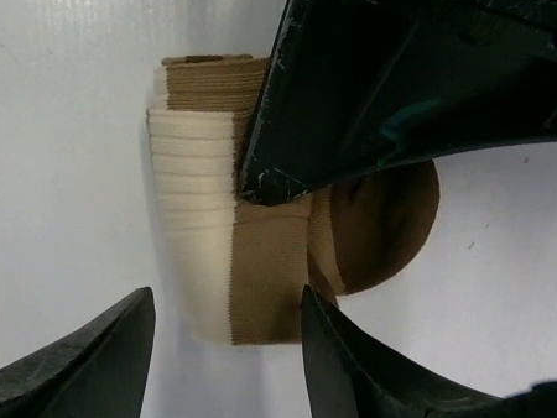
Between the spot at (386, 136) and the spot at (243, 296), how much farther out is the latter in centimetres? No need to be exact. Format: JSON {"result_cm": 3}
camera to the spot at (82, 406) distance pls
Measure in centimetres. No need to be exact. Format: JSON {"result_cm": 8}
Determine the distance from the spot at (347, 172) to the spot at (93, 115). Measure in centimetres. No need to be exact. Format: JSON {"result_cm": 9}
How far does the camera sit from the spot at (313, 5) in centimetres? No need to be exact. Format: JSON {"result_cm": 10}
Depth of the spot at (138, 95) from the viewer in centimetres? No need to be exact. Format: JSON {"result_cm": 17}
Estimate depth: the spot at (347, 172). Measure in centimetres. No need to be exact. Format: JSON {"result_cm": 14}
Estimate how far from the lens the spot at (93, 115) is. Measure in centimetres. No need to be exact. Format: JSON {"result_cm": 17}
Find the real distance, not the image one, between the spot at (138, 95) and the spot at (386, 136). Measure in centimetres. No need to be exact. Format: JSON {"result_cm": 9}
